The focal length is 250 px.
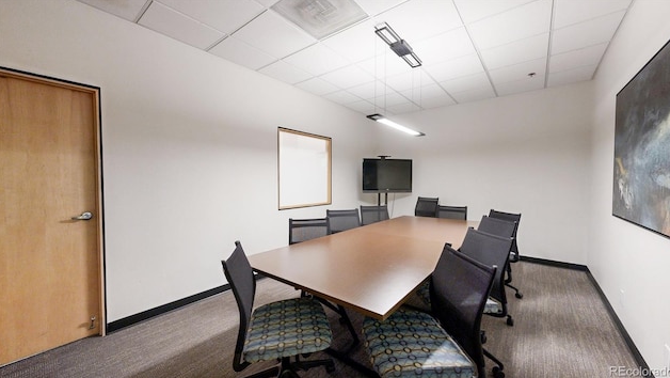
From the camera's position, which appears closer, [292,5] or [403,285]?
[403,285]

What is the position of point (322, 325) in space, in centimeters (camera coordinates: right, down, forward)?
(-7, 83, 152)

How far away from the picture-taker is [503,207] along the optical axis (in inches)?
173

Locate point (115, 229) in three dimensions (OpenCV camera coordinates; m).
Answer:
(-2.00, 0.36, 2.29)

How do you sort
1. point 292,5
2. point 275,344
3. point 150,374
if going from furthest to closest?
point 292,5 → point 150,374 → point 275,344

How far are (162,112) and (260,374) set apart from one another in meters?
2.56

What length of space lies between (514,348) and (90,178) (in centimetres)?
386

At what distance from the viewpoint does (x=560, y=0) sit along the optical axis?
6.60 ft

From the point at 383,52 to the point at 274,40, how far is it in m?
1.24

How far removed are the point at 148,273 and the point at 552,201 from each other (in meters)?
5.57

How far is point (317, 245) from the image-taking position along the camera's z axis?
7.71 ft

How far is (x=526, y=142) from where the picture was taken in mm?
4160

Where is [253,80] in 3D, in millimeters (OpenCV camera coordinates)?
(-1104, -1466, 3371)

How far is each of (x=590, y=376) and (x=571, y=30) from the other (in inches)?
117

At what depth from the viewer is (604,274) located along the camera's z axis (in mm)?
2738

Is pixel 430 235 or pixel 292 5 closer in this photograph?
pixel 292 5

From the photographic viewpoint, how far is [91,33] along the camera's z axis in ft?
7.01

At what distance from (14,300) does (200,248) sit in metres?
1.32

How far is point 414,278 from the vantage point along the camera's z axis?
1550mm

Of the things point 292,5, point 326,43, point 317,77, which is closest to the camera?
point 292,5

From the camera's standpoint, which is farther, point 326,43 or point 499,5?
point 326,43

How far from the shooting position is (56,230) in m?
2.06

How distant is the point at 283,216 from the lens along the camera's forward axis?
3862 mm
